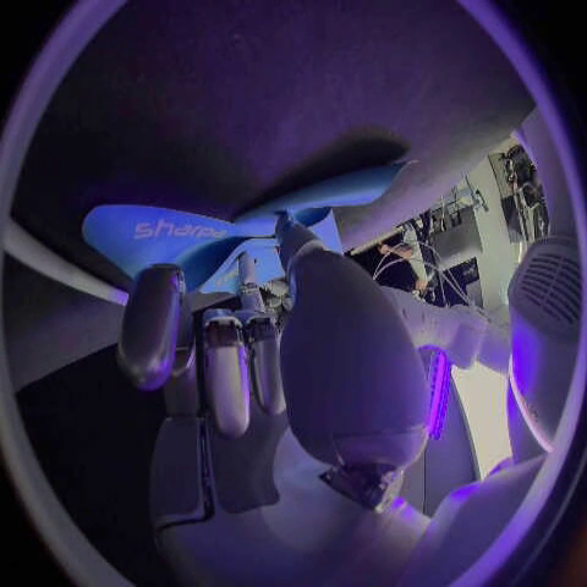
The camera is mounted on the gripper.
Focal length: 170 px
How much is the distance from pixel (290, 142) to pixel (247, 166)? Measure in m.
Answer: 0.021 meters
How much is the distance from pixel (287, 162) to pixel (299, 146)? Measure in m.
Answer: 0.010 meters
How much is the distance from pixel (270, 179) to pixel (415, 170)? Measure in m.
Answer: 0.166 meters
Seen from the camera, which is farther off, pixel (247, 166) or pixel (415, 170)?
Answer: pixel (415, 170)
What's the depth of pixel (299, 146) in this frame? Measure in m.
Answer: 0.065 meters
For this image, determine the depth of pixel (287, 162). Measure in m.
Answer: 0.073 meters
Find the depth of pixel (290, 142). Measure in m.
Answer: 0.061 meters
